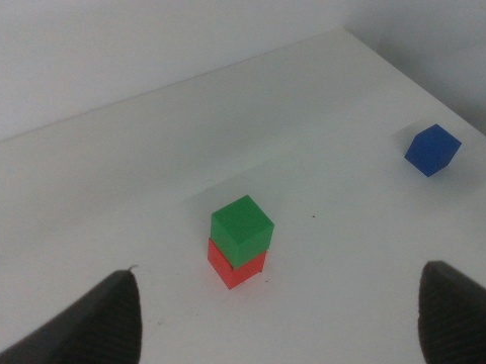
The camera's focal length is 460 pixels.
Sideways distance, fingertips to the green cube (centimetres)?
left by 2.9 centimeters
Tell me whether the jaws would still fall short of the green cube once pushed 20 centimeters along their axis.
yep
